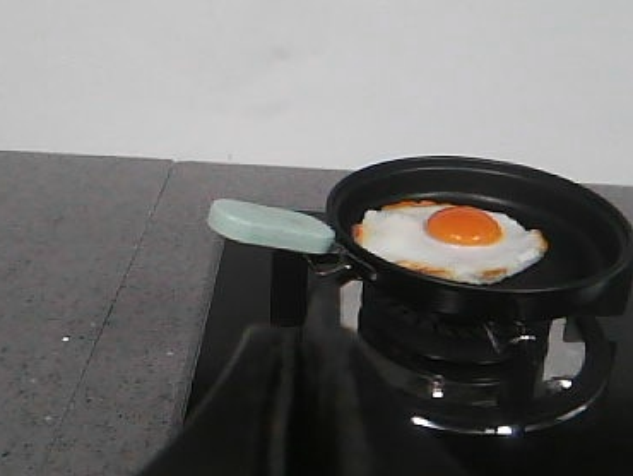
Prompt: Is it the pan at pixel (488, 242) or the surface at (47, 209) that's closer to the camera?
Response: pan at pixel (488, 242)

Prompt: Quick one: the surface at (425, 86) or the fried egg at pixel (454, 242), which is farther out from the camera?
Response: surface at (425, 86)

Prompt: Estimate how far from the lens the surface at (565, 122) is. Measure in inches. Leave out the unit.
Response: 28.8

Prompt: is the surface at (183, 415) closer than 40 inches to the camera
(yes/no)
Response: Yes

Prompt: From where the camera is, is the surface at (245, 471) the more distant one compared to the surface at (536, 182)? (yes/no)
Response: No

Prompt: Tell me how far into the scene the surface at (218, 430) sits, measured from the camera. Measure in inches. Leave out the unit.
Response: 3.6

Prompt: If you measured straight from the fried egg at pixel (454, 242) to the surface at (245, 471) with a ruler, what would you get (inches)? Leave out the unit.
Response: 15.4

